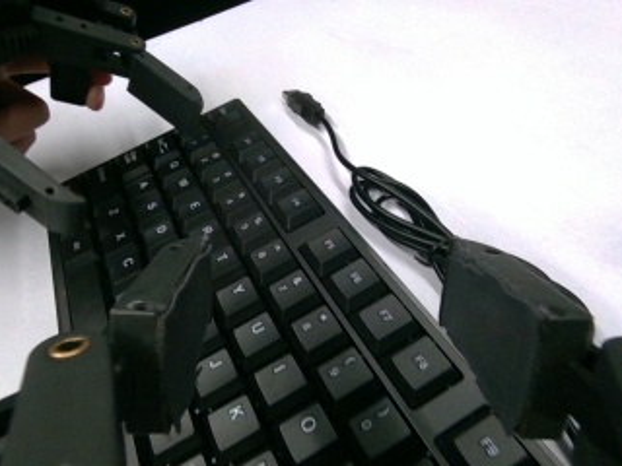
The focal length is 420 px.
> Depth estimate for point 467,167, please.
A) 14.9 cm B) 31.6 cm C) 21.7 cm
C
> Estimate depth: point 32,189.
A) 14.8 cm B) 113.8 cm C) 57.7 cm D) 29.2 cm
A
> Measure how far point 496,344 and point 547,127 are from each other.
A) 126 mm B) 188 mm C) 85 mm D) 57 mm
B
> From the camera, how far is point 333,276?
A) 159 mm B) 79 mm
A
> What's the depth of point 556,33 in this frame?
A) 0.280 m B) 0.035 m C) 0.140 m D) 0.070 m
A
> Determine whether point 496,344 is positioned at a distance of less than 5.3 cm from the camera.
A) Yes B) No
B
